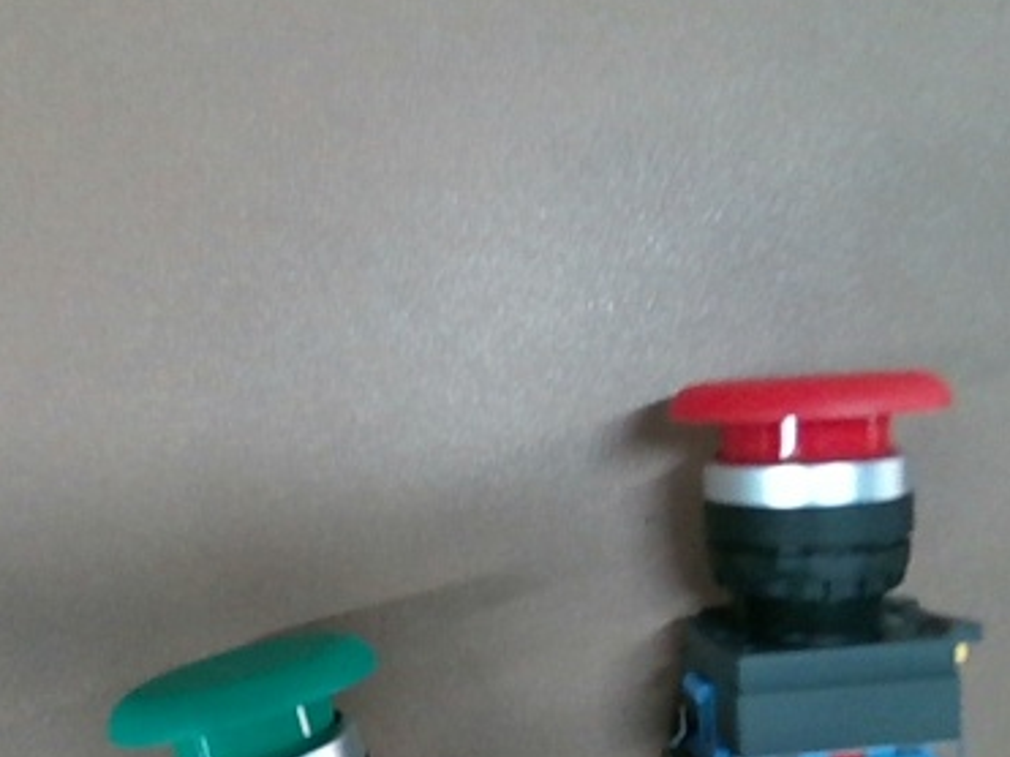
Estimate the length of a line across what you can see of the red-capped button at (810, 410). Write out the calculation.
Actual span ≈ 1.1 cm
Opposite edges: (809, 378), (814, 462)
Apparent span = √((814 − 809)² + (462 − 378)²) = 84 px
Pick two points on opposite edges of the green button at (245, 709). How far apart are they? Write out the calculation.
Actual span ≈ 3.4 cm
Opposite edges: (129, 748), (374, 666)
Apparent span = √((374 − 129)² + (748 − 666)²) = 258 px
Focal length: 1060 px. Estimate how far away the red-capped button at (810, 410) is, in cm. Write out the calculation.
Distance from the camera = focal length × actual span / apparent span = 1060 × 1.1 / 84 = 13.9 cm
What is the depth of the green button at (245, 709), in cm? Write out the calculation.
Distance from the camera = focal length × actual span / apparent span = 1060 × 3.4 / 258 = 14.0 cm
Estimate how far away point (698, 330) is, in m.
0.163
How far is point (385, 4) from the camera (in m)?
0.158
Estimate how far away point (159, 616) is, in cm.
16.5
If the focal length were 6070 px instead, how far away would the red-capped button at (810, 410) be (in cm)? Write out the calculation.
Distance from the camera = focal length × actual span / apparent span = 6070 × 1.1 / 84 = 79.5 cm
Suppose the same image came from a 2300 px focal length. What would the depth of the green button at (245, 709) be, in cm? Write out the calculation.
Distance from the camera = focal length × actual span / apparent span = 2300 × 3.4 / 258 = 30.3 cm
